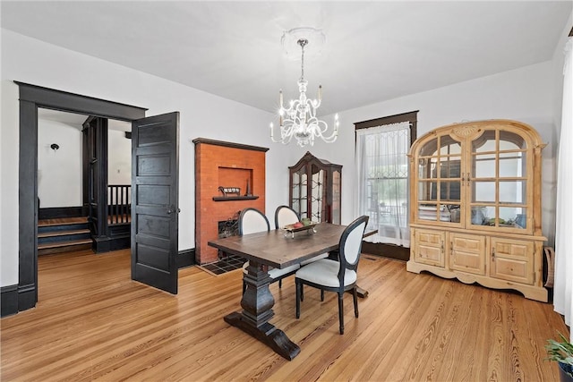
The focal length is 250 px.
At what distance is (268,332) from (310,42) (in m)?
2.79

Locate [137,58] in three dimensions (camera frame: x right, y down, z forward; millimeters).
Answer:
(-1830, -1627, 3031)

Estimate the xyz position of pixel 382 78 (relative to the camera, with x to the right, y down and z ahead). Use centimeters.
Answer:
(137, -160, 350)

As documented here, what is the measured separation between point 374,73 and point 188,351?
3.74 metres

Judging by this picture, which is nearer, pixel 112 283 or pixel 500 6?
pixel 500 6

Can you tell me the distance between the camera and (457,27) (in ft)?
7.77

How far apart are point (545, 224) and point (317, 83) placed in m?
3.48

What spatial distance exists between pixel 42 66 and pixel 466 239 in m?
5.41

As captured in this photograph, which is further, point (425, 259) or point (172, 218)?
point (425, 259)

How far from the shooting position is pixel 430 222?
3.56 meters

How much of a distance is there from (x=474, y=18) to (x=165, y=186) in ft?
11.8

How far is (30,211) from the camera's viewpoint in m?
2.62

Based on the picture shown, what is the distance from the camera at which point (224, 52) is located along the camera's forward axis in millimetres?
2855

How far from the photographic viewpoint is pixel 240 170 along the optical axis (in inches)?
188

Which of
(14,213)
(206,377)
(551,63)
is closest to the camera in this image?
(206,377)

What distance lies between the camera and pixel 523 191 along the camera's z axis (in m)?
2.98

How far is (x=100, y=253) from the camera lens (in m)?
4.58

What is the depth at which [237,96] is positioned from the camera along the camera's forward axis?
170 inches

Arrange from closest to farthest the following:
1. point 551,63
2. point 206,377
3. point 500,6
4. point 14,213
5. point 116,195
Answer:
point 206,377 < point 500,6 < point 14,213 < point 551,63 < point 116,195

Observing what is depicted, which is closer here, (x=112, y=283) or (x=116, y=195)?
(x=112, y=283)

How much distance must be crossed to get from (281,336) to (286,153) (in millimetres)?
4149

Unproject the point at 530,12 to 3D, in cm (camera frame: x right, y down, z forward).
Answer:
(216, -157, 218)

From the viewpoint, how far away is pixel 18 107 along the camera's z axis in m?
2.52
